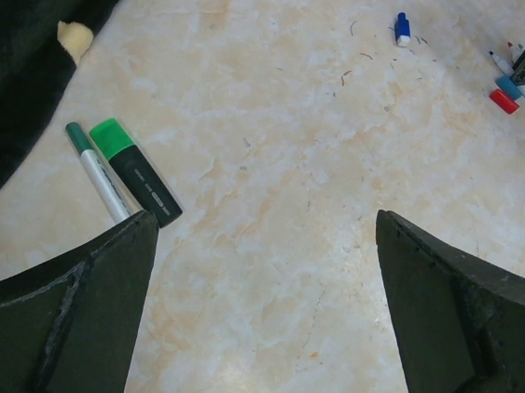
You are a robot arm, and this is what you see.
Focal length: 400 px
If the wrist turned the camera away from the green cap near <109, 136>, would it be turning right or left?
right
To find the red cap near <499, 97> in the image after spotting the green cap near <109, 136>, should I look right or left?
right
